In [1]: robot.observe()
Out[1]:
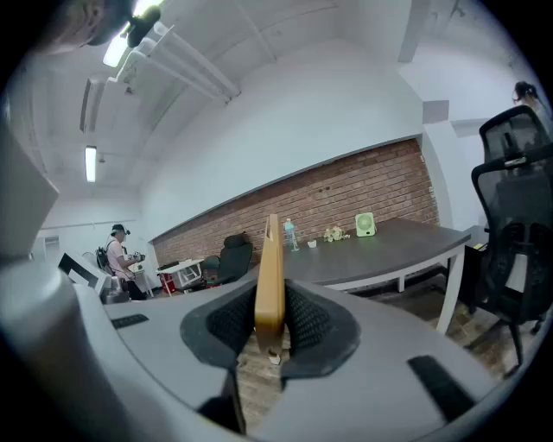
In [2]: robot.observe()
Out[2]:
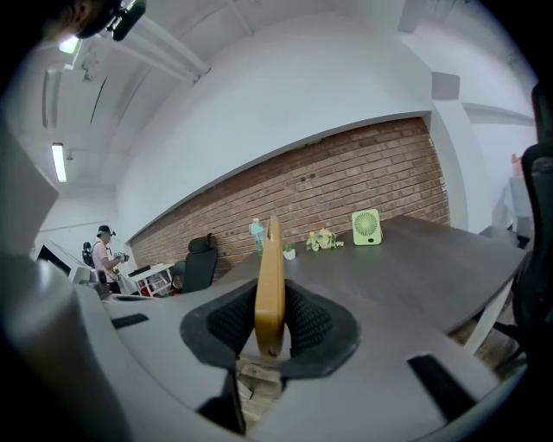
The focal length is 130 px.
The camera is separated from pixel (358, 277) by 0.36 m.
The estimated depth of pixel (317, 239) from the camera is 0.72 m.
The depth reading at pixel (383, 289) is 0.26 m.
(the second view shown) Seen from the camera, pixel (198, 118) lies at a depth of 0.98 m.
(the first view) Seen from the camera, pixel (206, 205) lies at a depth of 1.68 m.
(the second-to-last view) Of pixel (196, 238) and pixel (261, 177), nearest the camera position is pixel (261, 177).
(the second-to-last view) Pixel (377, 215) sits 1.04 m from the camera.
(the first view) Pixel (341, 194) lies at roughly 1.16 m from the camera.
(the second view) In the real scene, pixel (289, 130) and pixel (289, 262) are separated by 0.83 m, point to point.
